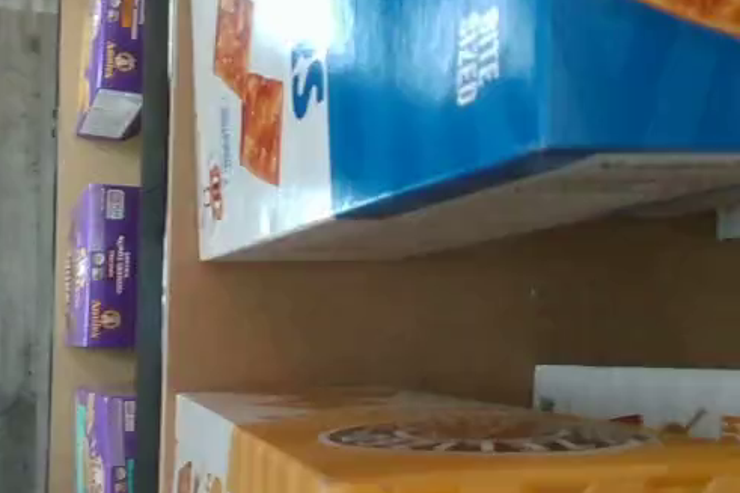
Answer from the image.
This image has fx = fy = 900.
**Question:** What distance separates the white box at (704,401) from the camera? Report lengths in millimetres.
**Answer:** The camera is 265 mm from the white box at (704,401).

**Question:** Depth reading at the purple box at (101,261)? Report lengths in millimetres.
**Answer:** Looks like 758 mm.

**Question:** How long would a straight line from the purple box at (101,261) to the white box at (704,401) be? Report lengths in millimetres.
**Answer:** About 564 mm apart.

